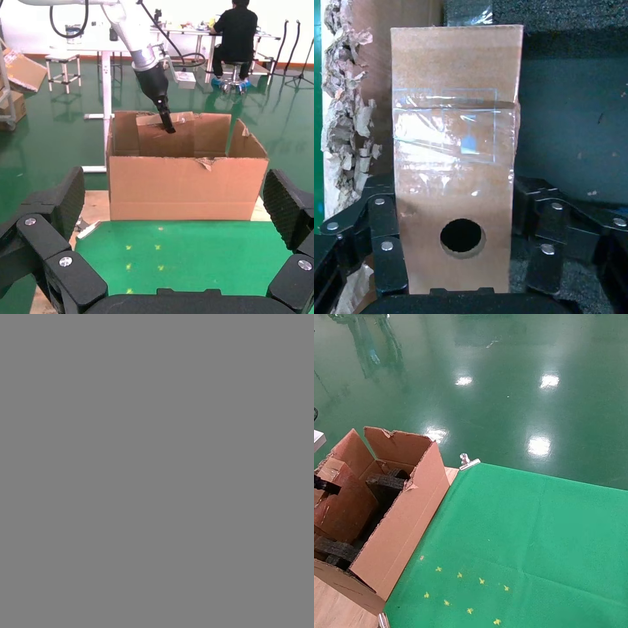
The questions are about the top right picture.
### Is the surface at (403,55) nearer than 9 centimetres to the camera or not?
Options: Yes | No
No

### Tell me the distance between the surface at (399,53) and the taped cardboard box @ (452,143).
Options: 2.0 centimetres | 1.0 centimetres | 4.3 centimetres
4.3 centimetres

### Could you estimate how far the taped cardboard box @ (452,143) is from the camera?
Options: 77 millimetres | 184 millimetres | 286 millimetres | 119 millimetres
119 millimetres

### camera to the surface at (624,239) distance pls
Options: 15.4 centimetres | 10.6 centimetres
10.6 centimetres

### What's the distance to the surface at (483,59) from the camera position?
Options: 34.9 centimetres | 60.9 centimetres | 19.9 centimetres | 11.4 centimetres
11.4 centimetres

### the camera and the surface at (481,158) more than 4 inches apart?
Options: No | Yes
Yes

